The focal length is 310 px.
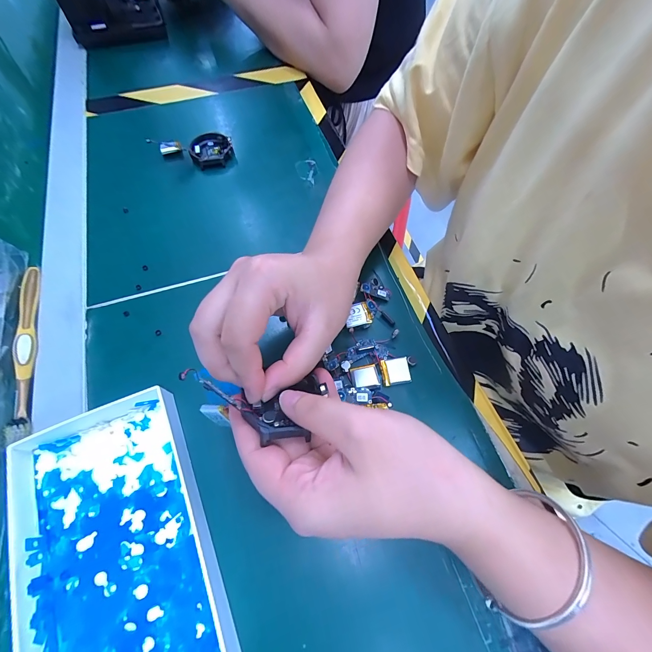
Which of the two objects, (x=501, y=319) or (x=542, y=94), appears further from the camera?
(x=501, y=319)

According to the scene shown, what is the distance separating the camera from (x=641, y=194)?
0.152m

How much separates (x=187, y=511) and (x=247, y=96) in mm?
500

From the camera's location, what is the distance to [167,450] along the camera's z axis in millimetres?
220

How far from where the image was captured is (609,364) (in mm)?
182

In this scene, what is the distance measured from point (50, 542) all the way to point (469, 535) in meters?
0.255

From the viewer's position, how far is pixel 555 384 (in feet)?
0.694

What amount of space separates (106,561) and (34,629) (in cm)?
4.0

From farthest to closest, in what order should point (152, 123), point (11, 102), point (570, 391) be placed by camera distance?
point (11, 102) > point (152, 123) > point (570, 391)

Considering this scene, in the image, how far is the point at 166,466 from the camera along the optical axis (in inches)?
8.63

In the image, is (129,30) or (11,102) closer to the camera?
(129,30)

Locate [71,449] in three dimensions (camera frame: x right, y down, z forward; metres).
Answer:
(-0.183, 0.089, 0.221)

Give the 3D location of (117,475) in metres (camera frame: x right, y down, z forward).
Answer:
(-0.146, 0.105, 0.215)

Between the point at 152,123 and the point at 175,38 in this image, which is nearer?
the point at 152,123

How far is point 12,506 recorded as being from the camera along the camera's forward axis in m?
0.197

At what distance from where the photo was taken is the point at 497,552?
138 millimetres

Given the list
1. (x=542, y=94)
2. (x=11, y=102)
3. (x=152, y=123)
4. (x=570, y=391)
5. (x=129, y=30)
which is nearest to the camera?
(x=542, y=94)

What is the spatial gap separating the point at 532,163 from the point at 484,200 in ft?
0.135

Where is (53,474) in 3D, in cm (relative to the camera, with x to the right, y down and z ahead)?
(-18.9, 10.3, 21.3)

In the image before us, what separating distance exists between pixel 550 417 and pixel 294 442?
189mm

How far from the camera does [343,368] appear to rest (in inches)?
10.13

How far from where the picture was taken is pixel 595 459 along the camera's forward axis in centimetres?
21.2

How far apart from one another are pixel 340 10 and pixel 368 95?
0.209 metres
